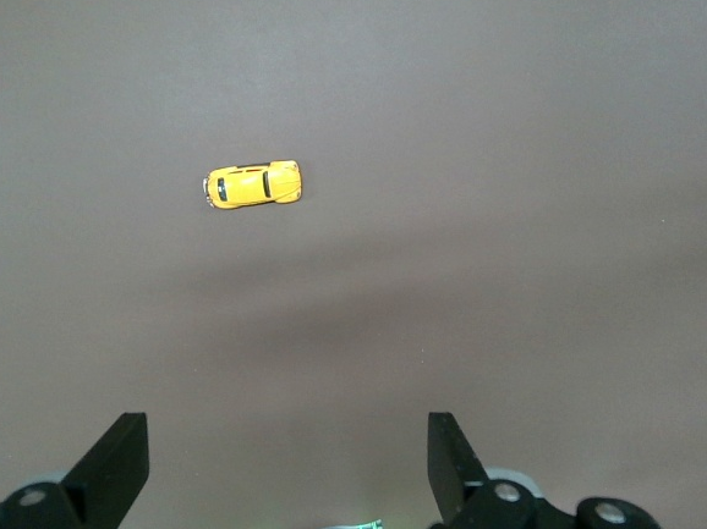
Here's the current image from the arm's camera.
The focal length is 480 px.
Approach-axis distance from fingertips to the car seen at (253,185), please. around 37.4cm
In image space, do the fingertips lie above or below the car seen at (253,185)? below
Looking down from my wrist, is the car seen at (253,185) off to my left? yes
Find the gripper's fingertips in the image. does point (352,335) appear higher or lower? higher
